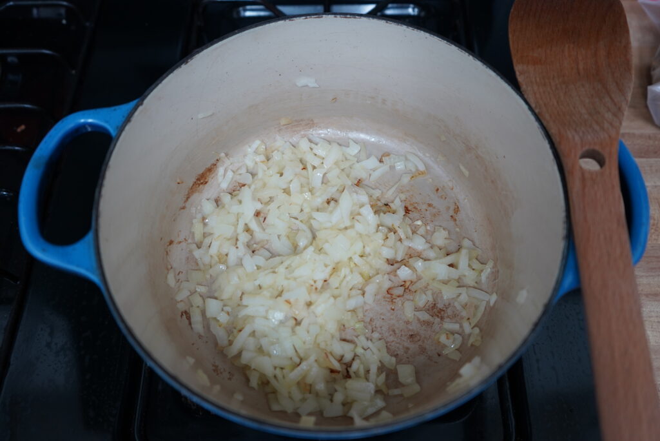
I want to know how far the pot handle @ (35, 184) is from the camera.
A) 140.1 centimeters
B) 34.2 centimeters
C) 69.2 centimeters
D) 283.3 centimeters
B)
